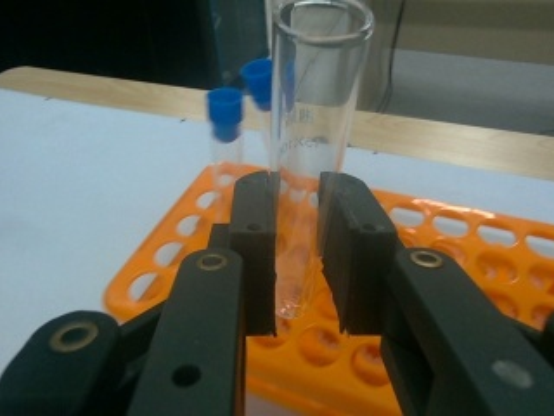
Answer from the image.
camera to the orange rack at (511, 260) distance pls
18.4cm.

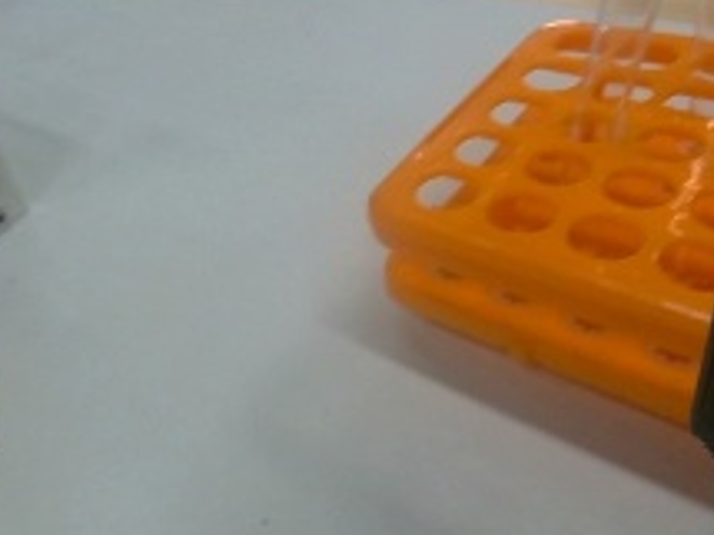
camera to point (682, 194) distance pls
19.6cm.

